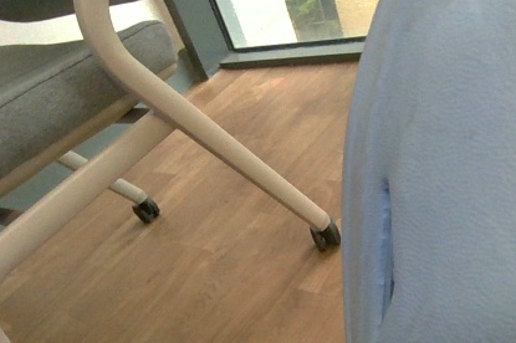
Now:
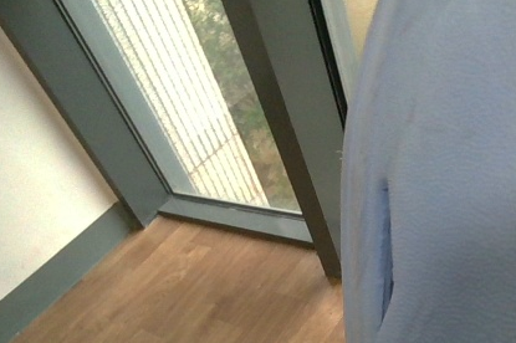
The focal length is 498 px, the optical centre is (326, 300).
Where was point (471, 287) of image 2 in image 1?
moved
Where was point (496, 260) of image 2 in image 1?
moved
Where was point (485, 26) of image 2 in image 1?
moved
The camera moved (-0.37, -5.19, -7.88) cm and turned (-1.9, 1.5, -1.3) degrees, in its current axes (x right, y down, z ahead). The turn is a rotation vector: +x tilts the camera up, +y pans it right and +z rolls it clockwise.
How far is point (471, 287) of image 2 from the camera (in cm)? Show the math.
Same point in image 1: it moved, so can't triangulate
Estimated depth ≈ 6.1 cm
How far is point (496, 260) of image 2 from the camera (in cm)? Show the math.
Same point in image 1: it moved, so can't triangulate
Estimated depth ≈ 6.0 cm
